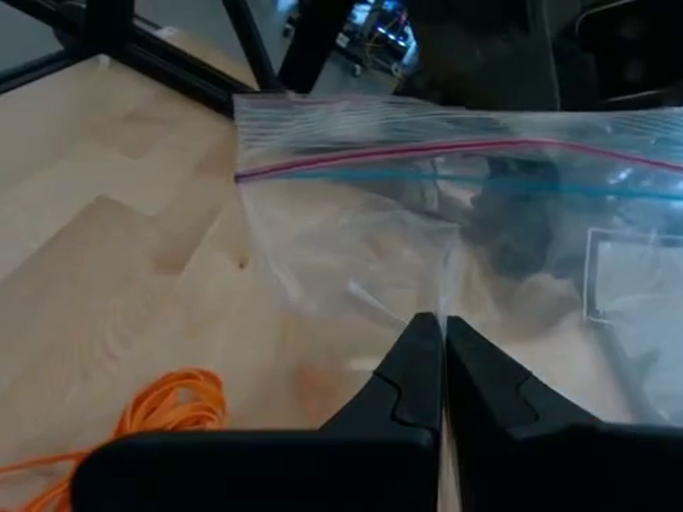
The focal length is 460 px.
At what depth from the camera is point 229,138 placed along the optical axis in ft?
1.813

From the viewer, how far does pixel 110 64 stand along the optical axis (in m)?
0.548

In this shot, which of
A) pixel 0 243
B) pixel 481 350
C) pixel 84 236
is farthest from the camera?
pixel 84 236

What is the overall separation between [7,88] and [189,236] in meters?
0.213

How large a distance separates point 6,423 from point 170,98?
0.406 m

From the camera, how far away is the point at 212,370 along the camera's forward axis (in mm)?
318

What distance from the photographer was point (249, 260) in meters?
0.413

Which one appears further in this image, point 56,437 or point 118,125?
point 118,125

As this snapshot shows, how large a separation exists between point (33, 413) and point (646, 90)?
13.41 inches

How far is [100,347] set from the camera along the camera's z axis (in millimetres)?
296

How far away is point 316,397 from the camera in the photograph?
0.339 meters

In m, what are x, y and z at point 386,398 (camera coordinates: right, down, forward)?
(0.007, 0.021, 0.066)

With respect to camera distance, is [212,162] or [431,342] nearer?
[431,342]

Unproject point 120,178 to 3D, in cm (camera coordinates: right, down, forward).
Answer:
(-18.9, -6.7, 41.6)

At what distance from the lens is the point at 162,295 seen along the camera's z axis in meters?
0.346

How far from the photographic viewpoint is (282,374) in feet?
1.117

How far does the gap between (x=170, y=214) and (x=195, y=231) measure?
0.085ft

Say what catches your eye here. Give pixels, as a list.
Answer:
- clear plastic zip bag [555, 243]
